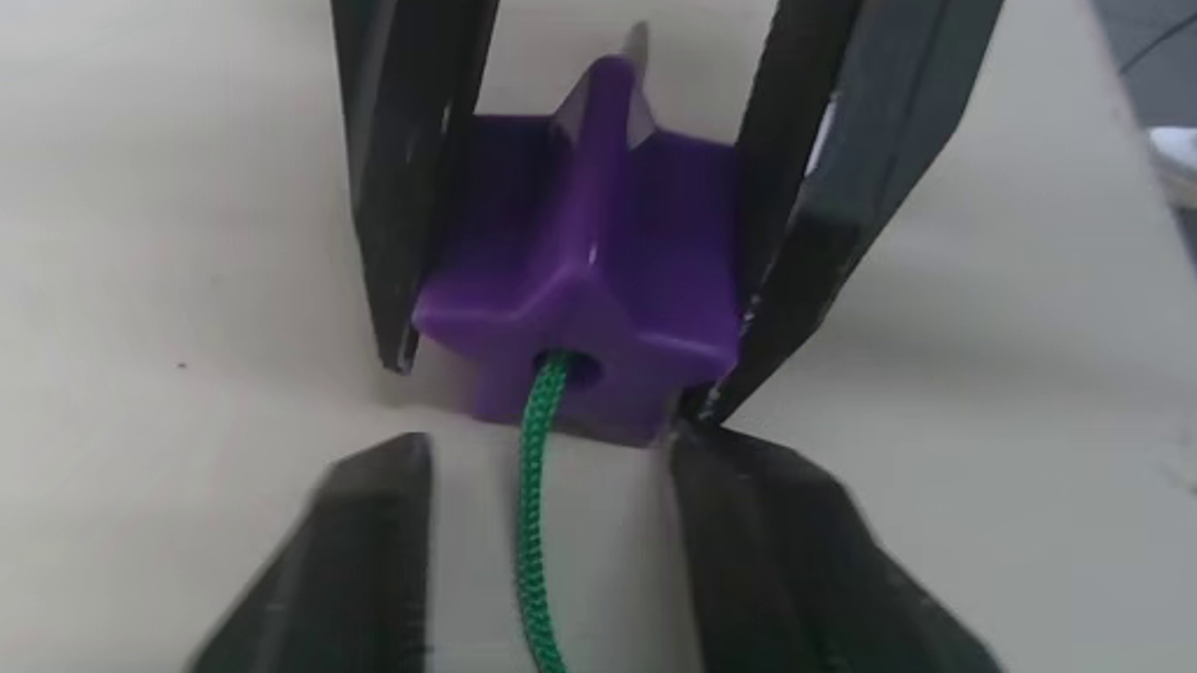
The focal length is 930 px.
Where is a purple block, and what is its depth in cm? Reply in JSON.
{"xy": [590, 246], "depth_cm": 8.1}
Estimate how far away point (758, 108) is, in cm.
9.5
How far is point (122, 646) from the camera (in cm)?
8.9
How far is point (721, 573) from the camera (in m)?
0.081
